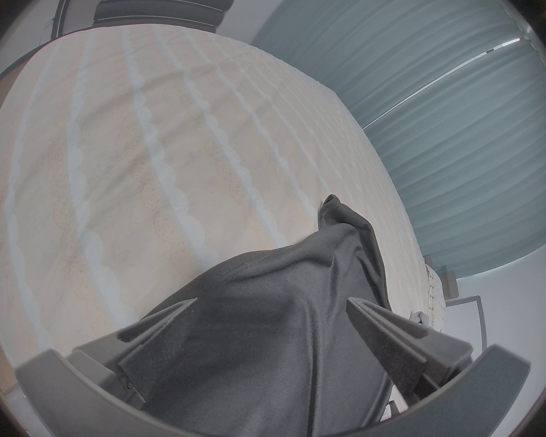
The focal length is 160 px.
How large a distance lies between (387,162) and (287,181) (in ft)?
4.455

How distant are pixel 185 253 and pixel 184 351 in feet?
0.232

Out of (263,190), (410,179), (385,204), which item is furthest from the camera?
(410,179)

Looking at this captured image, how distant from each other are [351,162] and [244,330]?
46.1 cm

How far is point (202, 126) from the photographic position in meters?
0.160

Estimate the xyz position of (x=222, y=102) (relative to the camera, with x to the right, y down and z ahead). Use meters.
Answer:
(-0.072, -0.165, 0.192)

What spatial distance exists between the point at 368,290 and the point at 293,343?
177 mm

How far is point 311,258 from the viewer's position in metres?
0.177

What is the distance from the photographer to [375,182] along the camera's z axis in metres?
0.525

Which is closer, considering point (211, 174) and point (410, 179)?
point (211, 174)

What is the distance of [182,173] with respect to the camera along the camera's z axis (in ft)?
0.428

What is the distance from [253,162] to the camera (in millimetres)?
187

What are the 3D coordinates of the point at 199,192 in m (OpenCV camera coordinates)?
(-0.066, -0.023, 0.135)

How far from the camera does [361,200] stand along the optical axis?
35.6cm

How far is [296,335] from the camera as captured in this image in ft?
0.437

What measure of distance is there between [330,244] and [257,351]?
0.146 metres

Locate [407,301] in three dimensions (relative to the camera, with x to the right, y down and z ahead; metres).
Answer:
(0.437, 0.265, 0.385)

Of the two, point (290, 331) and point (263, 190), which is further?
point (263, 190)

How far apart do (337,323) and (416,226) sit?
153.5cm

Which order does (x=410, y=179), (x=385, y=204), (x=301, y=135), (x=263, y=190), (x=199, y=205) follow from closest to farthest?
1. (x=199, y=205)
2. (x=263, y=190)
3. (x=301, y=135)
4. (x=385, y=204)
5. (x=410, y=179)

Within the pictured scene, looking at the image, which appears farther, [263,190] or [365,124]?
[365,124]

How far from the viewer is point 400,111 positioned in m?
0.881

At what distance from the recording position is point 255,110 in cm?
23.1
